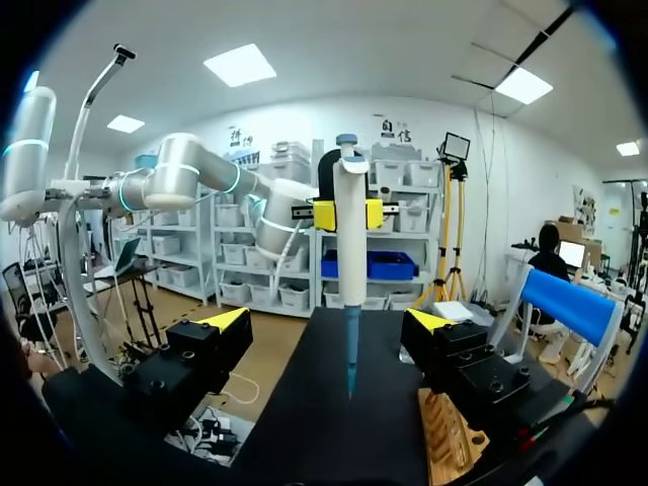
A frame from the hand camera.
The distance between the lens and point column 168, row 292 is 242 cm.
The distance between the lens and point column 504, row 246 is 214 cm.
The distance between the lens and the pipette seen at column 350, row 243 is 17 cm.
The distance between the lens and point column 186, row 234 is 275 cm.
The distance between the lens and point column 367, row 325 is 66 cm.
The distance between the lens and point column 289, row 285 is 230 cm.
